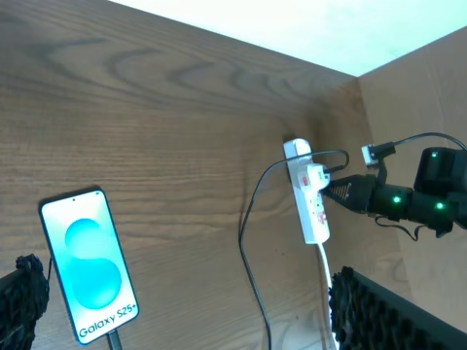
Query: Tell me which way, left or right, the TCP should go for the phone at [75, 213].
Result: left
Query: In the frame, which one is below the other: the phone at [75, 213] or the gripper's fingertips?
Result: the gripper's fingertips
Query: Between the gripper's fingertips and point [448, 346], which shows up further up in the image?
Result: the gripper's fingertips
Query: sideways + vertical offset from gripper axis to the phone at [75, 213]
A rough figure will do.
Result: 13 cm to the left / 12 cm down
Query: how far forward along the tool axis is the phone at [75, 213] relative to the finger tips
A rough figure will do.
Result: 23 cm
